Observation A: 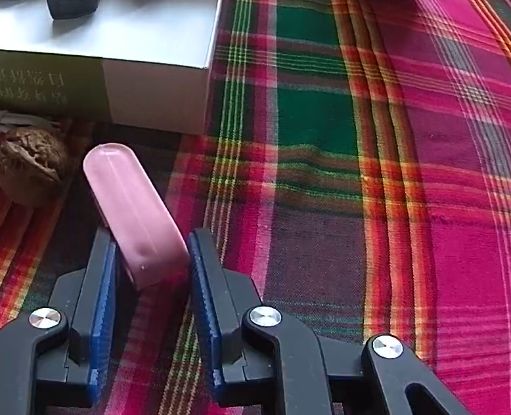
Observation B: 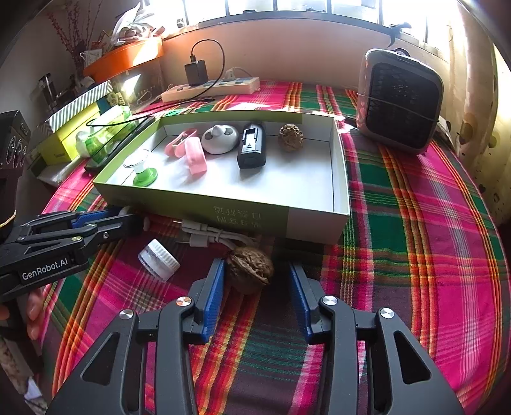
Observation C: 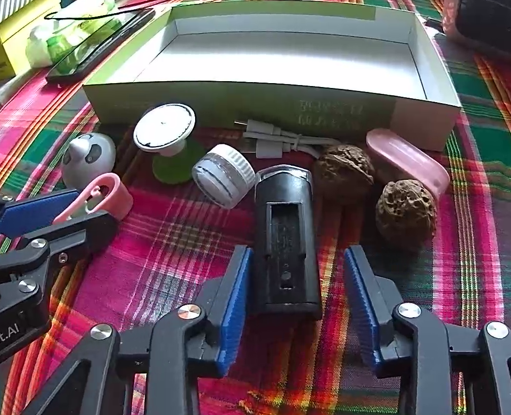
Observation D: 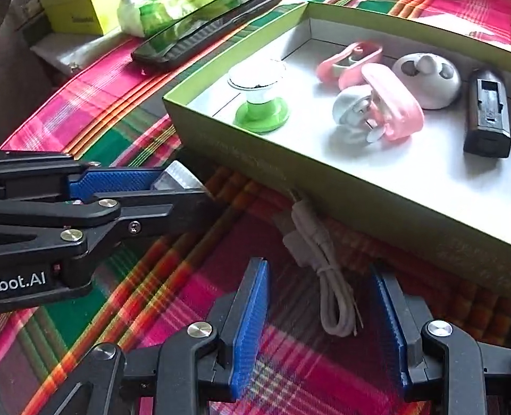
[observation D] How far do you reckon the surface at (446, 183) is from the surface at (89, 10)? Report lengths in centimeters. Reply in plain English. A straight line from the surface at (446, 183) to the surface at (89, 10) would be 46.9 cm long.
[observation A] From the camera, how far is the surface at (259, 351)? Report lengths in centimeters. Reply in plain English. The distance from the camera to the surface at (259, 351) is 8.1 cm.
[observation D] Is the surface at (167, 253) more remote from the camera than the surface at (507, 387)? Yep.
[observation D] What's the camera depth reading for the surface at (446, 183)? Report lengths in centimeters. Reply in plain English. The surface at (446, 183) has a depth from the camera of 14.0 cm.
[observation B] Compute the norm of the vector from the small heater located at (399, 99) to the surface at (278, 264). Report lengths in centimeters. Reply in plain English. The distance separating the small heater located at (399, 99) and the surface at (278, 264) is roughly 23.4 cm.
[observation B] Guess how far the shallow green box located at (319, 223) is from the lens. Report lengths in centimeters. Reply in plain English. The distance between the lens and the shallow green box located at (319, 223) is 11.8 cm.
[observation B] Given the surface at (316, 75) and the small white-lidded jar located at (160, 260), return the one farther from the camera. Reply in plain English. Of the surface at (316, 75) and the small white-lidded jar located at (160, 260), the one with the larger depth is the surface at (316, 75).
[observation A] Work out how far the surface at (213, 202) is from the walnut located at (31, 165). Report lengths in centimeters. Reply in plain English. Measured in 3D, the distance from the surface at (213, 202) to the walnut located at (31, 165) is 6.5 cm.
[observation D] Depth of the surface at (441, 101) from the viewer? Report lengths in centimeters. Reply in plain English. The surface at (441, 101) has a depth from the camera of 16.3 cm.
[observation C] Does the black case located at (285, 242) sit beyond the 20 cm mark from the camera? Nope.
